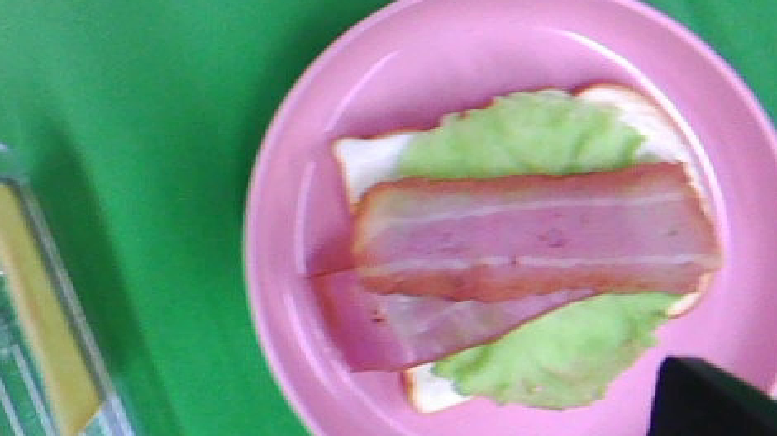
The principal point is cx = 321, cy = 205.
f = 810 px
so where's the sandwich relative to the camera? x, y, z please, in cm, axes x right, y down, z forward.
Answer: 7.8, 1.0, 29.9
